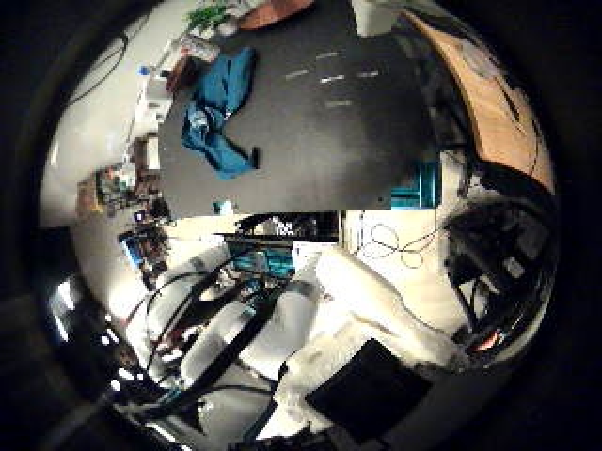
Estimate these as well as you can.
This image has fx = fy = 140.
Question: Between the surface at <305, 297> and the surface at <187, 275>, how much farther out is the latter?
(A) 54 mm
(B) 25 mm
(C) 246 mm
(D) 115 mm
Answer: D

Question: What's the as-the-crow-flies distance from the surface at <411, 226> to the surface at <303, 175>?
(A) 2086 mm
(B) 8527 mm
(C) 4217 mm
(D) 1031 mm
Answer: D

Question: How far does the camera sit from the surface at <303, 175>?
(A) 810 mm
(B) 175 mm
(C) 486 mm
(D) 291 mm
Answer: D

